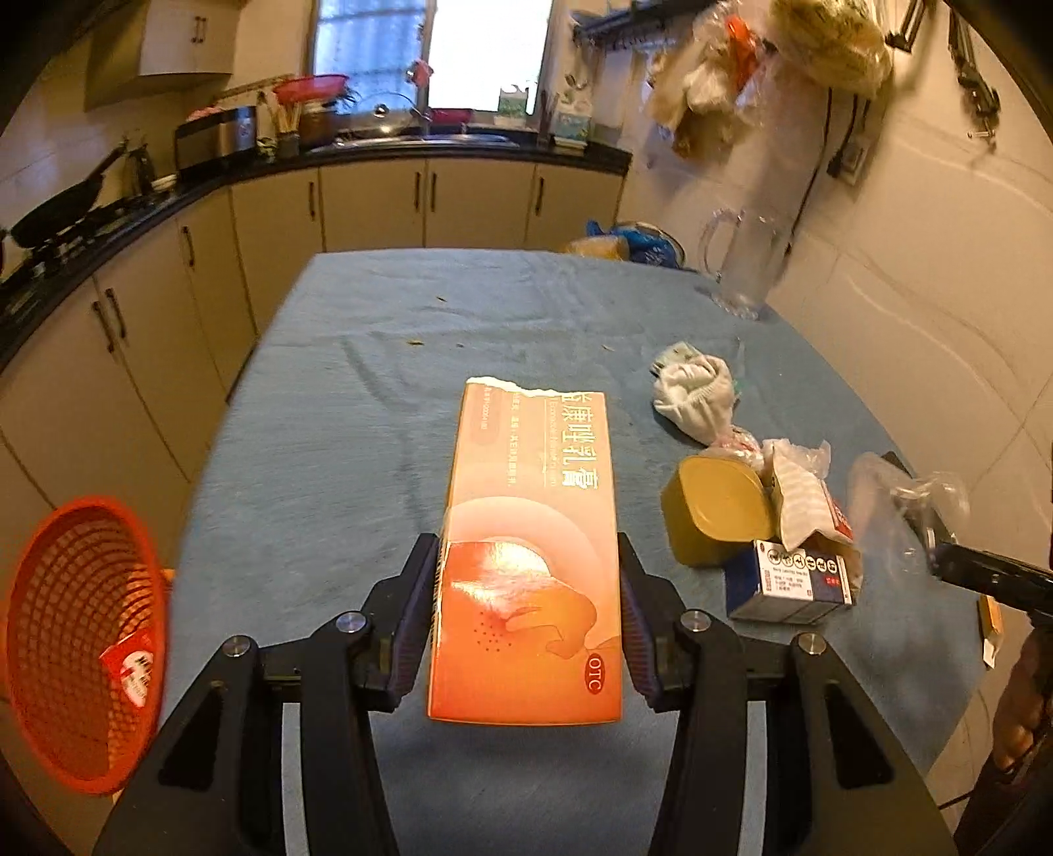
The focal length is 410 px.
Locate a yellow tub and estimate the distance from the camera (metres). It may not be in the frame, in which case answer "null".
(717, 517), 0.202 metres

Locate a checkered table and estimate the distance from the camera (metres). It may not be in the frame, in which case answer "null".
null

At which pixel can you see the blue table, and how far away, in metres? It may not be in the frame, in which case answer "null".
(343, 475), 0.220 metres

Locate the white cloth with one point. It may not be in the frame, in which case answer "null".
(693, 394)

